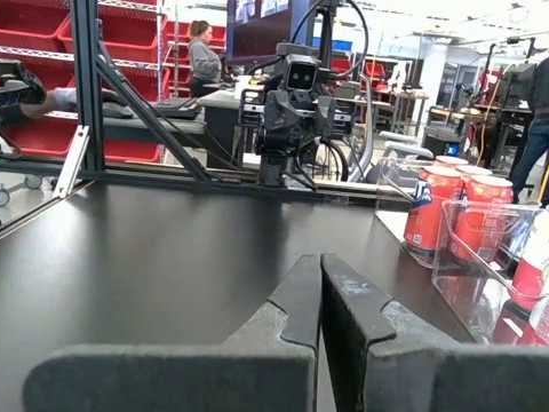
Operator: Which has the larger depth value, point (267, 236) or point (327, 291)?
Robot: point (267, 236)
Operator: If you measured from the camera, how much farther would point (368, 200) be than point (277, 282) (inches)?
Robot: 13 in
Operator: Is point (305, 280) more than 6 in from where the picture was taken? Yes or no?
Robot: no
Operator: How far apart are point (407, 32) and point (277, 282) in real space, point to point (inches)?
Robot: 173 in
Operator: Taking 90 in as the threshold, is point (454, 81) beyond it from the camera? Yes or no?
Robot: yes
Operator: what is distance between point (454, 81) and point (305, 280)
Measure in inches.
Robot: 186 in
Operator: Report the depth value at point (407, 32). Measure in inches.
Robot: 160 in
